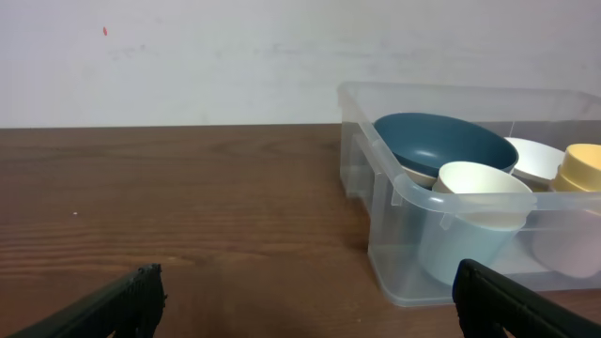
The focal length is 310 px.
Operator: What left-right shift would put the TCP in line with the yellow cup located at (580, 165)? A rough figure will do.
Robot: It's 25 cm to the right.
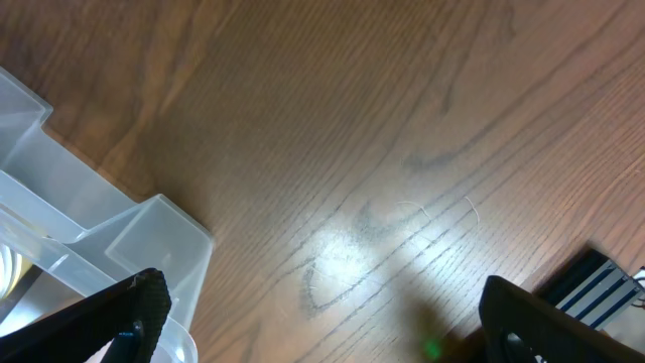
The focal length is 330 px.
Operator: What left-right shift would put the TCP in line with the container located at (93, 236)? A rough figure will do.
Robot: It's 20 cm to the left.
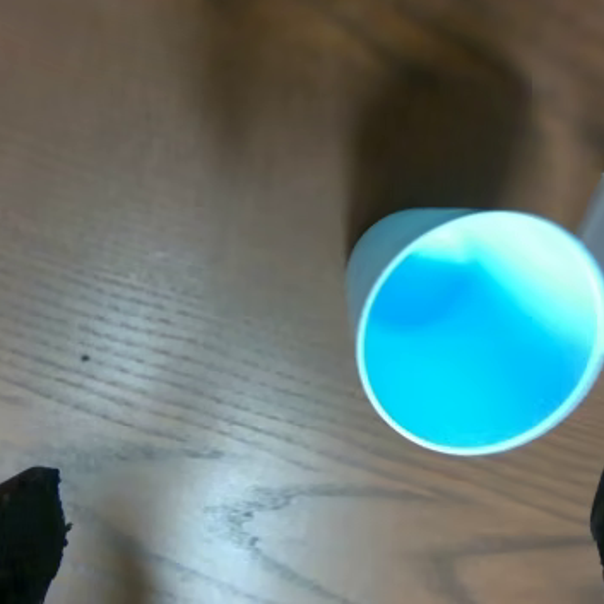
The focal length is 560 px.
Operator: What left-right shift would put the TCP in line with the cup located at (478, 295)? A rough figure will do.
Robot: It's 7 cm to the right.
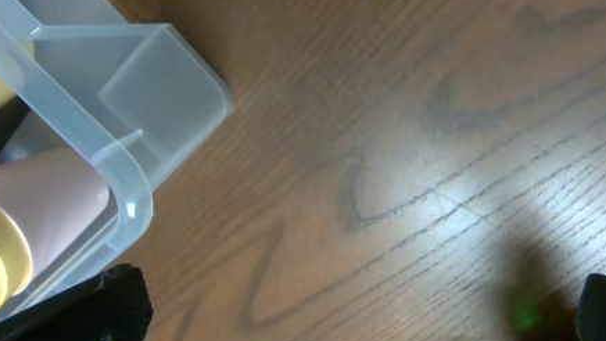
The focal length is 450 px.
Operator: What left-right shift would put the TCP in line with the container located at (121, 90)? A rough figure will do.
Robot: It's 16 cm to the left.
